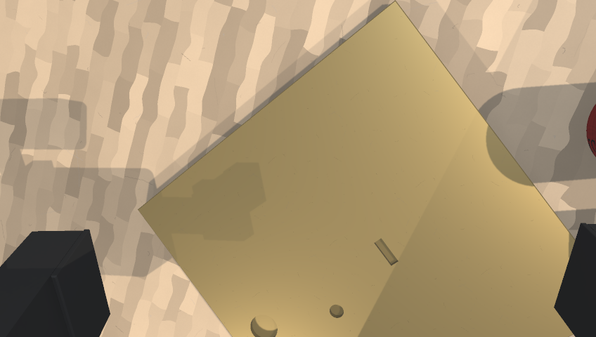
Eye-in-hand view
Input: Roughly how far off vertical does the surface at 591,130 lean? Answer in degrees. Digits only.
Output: 1
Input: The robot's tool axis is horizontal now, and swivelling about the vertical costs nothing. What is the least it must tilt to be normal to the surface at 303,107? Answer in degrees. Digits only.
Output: 90
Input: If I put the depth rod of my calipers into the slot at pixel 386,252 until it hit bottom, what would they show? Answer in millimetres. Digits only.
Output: 3
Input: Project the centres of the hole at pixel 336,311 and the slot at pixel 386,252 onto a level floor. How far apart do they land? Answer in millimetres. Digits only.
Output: 48
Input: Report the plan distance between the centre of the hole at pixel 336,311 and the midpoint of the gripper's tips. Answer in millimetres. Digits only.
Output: 93
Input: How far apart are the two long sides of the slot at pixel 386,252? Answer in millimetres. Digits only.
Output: 5
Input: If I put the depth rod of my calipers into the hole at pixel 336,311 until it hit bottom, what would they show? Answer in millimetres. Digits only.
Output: 4
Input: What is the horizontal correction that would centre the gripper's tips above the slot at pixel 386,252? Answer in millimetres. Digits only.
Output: 52
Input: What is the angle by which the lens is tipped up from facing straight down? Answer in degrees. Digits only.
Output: 15
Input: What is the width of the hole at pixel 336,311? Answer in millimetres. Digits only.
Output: 9
